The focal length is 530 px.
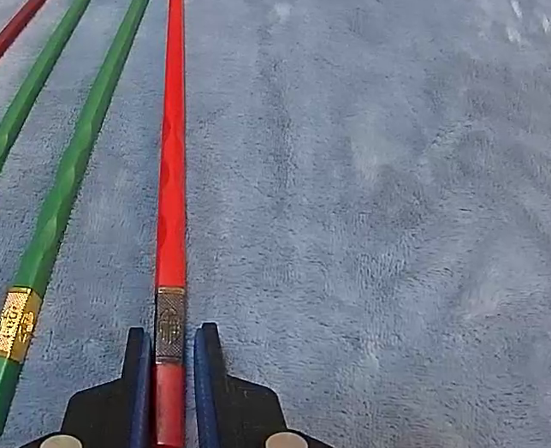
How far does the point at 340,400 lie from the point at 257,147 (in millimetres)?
79

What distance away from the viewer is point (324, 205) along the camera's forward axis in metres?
0.148

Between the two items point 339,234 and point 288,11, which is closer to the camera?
point 339,234

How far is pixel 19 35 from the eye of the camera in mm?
198

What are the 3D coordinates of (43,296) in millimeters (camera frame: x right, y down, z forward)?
(-61, 20, 130)

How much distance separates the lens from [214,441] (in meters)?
0.079

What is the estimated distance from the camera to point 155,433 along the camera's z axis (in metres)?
0.110

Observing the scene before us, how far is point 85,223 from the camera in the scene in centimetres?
14.4

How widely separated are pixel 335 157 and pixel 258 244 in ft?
0.123

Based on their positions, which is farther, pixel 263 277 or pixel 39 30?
pixel 39 30

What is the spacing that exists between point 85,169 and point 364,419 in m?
0.107

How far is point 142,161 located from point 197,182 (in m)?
0.019

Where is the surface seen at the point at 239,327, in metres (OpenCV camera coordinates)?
(-0.009, 0.025, 0.128)

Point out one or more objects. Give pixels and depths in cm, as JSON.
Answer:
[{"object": "bright red chopstick", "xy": [169, 171], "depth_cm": 15.1}, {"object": "blue mat", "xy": [514, 152], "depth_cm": 15.8}]

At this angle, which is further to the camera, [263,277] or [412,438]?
[263,277]

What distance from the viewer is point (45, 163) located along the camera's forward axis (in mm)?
156

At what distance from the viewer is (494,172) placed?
153 millimetres

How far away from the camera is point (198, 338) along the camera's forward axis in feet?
0.372
